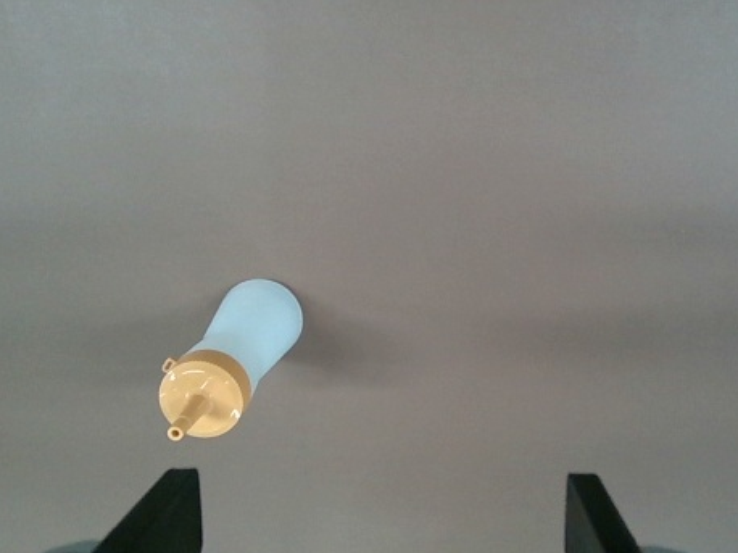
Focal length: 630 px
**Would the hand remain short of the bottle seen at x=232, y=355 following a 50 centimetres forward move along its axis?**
no

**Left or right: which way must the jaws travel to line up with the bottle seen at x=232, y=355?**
left

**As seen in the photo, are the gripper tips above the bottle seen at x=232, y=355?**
no

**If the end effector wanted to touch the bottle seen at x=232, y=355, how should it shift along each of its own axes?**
11.4 centimetres left / 3.0 centimetres down / 23.8 centimetres forward

